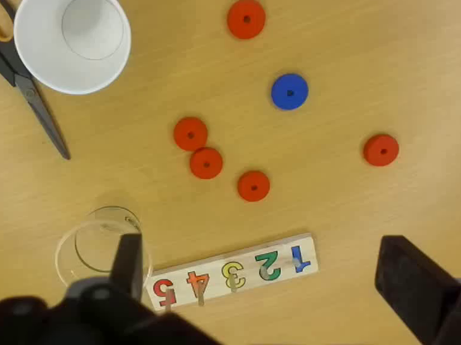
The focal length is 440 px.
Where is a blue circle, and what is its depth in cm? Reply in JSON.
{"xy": [290, 86], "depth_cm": 46.1}
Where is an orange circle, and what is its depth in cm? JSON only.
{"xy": [247, 12], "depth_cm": 42.9}
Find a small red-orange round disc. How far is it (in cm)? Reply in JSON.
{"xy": [252, 182], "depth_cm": 50.8}
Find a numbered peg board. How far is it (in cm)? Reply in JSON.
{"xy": [271, 263], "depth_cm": 55.3}
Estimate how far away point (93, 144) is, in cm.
49.4
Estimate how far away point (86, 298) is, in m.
0.11
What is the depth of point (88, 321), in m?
0.11
